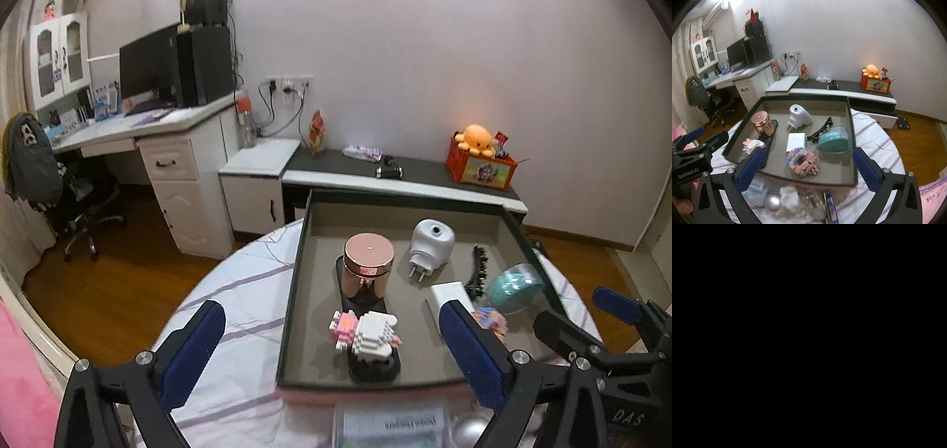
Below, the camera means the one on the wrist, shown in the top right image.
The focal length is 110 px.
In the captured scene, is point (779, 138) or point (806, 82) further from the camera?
point (806, 82)

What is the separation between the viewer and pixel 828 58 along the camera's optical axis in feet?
3.588

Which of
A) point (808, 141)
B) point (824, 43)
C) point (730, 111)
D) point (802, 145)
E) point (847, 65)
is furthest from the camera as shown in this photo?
point (730, 111)

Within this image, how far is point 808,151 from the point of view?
190 mm

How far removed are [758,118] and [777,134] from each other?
0.072m

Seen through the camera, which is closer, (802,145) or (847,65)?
(802,145)

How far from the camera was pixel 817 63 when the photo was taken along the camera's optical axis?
1.172m

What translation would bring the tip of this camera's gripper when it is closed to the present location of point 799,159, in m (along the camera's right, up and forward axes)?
(-0.015, -0.041, 0.057)

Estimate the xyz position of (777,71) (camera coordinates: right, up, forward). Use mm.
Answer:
(-392, 597, 1247)

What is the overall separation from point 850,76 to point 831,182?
127.6 cm

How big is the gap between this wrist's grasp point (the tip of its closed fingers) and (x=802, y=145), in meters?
0.095

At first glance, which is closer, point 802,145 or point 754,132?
point 802,145

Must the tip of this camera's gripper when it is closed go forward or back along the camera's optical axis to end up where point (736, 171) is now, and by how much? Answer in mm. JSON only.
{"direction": "back", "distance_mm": 67}

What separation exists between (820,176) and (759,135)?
18.3cm

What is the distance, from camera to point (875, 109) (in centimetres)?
93.4

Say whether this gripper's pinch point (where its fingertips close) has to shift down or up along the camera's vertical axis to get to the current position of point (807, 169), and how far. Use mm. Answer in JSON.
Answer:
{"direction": "down", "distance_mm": 58}

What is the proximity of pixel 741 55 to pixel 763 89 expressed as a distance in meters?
0.709

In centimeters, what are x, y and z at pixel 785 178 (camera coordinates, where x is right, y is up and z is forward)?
(-3.4, -9.3, 14.3)

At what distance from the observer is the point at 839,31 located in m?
0.828

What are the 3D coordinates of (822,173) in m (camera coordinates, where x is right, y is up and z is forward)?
(0.030, -0.110, 0.191)

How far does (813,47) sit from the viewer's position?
1.039 meters

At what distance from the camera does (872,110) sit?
0.934m

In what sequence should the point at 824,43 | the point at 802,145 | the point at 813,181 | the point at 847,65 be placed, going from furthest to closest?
the point at 847,65, the point at 824,43, the point at 802,145, the point at 813,181

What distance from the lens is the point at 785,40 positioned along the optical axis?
1.033 metres

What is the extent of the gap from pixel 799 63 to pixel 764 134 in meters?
1.220

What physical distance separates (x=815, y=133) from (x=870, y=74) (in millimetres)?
1013

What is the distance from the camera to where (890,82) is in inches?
32.77
